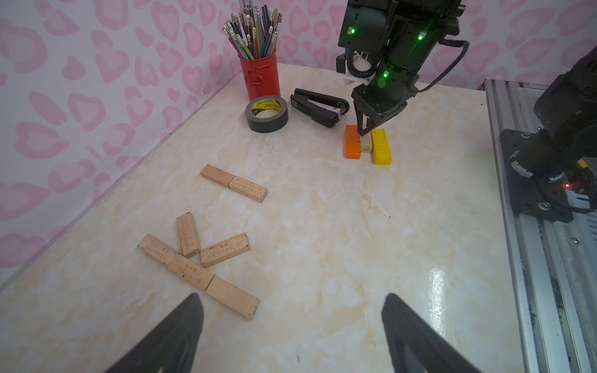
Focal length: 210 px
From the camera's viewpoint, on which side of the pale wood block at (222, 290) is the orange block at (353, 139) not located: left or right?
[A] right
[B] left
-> B
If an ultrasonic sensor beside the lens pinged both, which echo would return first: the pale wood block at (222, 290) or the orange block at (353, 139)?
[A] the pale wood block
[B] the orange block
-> A
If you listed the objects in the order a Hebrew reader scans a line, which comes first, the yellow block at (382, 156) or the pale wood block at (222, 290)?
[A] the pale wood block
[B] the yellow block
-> B
